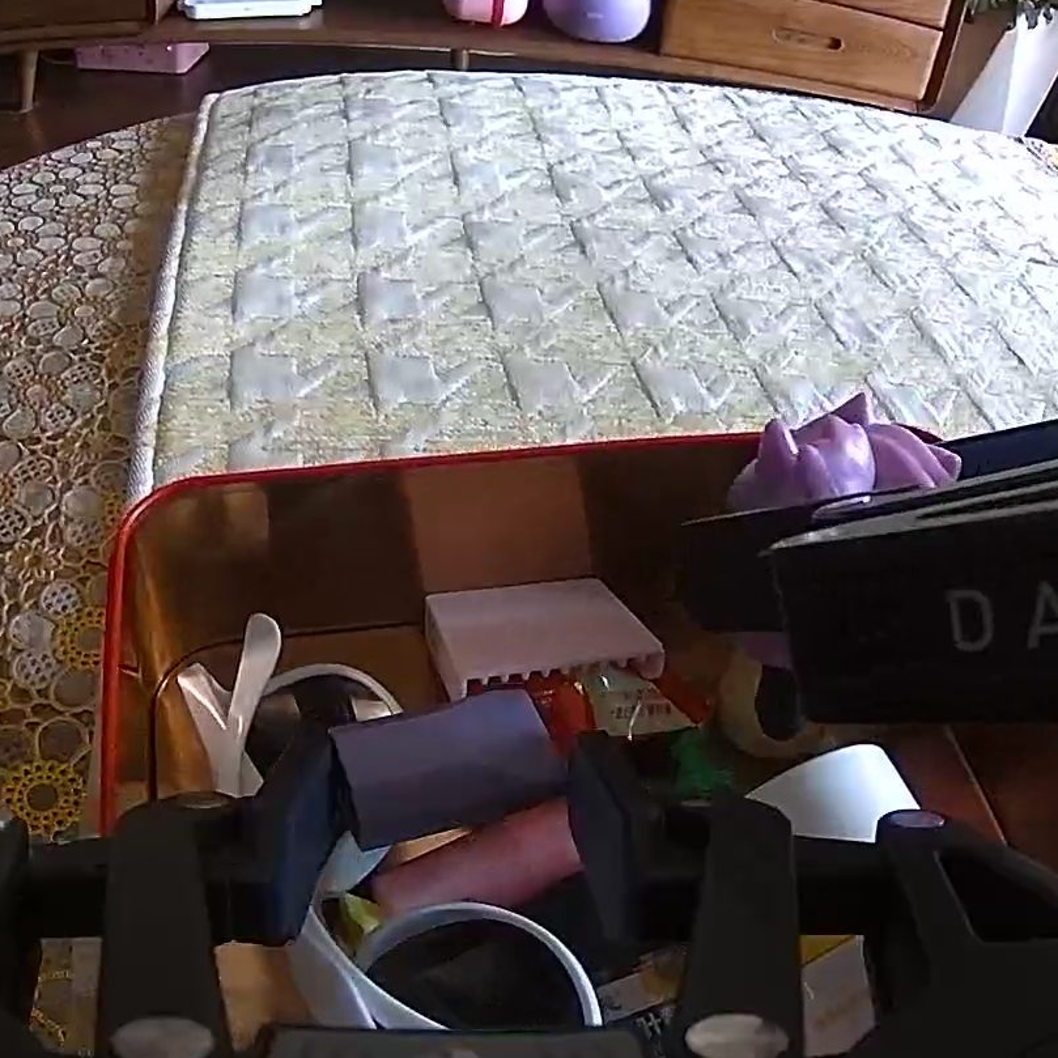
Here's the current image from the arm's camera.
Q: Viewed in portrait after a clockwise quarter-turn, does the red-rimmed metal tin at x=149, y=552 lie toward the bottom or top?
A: Top.
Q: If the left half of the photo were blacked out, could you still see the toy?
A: Yes.
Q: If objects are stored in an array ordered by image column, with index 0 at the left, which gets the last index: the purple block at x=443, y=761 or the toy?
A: The toy.
